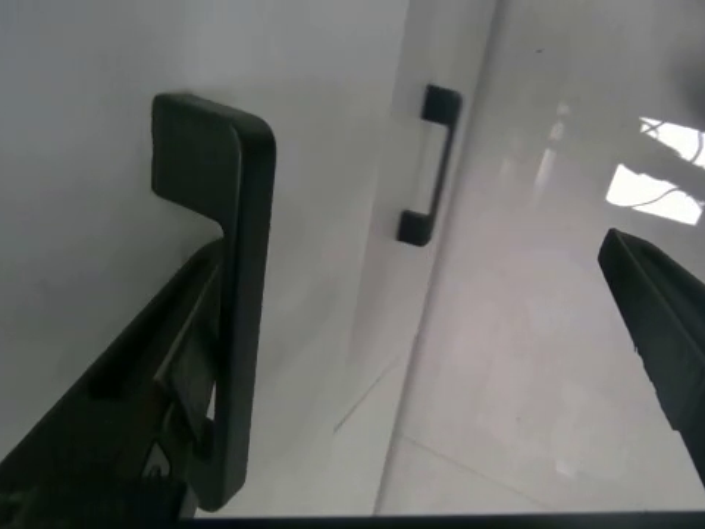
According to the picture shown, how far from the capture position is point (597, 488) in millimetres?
458

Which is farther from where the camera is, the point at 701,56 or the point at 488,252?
the point at 488,252

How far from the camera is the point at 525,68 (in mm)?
393

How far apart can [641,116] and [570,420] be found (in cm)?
28.4

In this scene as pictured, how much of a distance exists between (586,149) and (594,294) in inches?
4.98

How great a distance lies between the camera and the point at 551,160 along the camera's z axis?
40.2 centimetres

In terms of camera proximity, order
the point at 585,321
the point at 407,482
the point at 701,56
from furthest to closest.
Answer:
the point at 407,482
the point at 585,321
the point at 701,56

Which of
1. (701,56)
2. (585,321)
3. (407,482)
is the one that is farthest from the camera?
(407,482)

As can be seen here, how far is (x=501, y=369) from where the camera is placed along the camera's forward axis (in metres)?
0.475

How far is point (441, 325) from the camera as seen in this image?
1.634ft

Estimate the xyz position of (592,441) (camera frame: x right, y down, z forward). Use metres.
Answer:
(0.232, 0.171, 0.448)

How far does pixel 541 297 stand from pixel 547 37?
8.73 inches

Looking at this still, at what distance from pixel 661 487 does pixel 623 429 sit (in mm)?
64

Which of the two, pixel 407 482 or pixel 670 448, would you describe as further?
pixel 407 482

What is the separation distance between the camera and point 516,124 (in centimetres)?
40.6

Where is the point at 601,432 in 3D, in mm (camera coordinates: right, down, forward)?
(237, 160, 441)

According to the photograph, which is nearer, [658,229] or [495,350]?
[658,229]

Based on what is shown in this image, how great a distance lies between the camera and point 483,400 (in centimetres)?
49.4

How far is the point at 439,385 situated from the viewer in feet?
1.676

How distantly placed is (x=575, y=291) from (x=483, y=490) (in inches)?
10.08

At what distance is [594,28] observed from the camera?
0.362 meters

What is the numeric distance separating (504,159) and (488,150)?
1.6 centimetres

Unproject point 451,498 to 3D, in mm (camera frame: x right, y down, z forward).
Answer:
(115, 272, 551)
